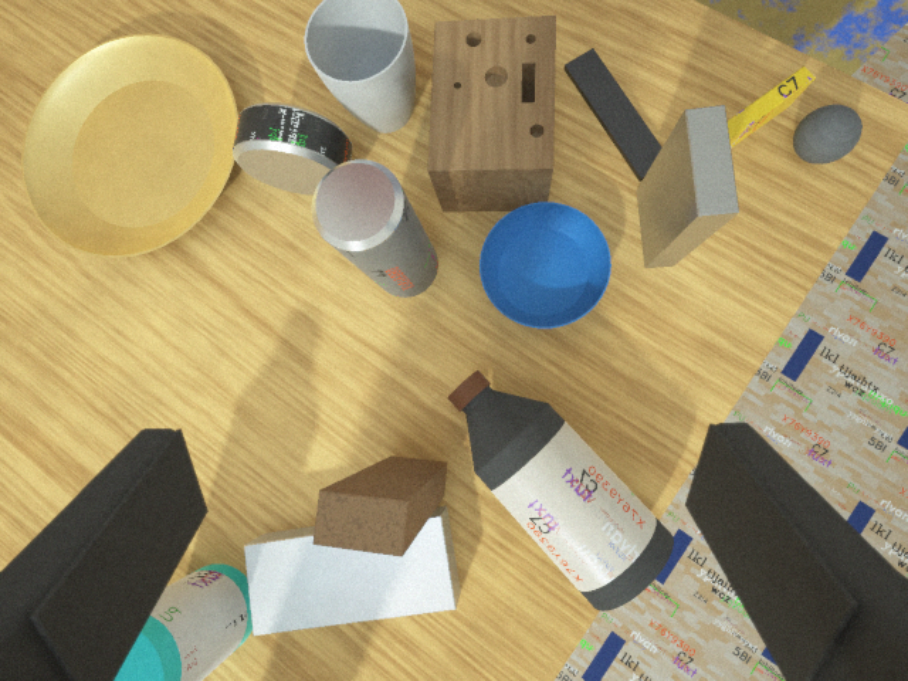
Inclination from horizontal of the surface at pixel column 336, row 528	0 deg
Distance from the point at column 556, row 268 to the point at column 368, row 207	169 mm
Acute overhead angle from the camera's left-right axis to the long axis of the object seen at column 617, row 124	61 deg
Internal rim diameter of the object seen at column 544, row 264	93 mm
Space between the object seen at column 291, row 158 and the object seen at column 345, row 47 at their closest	17 mm
